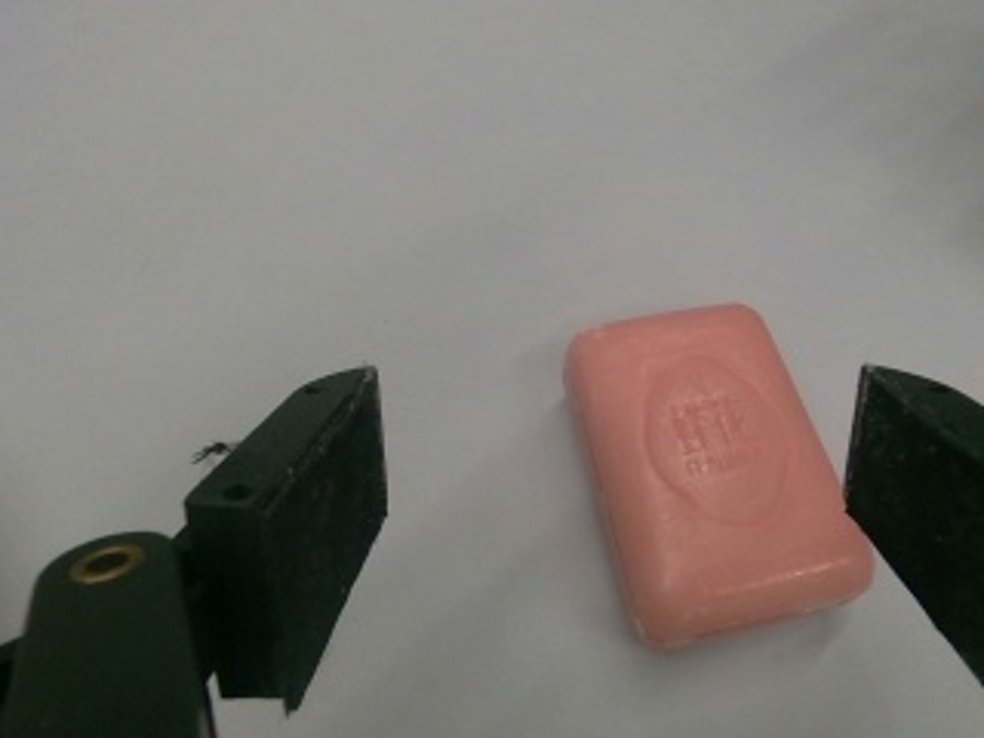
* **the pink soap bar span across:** 51 millimetres
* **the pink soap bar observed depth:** 137 millimetres
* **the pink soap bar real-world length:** 73 millimetres
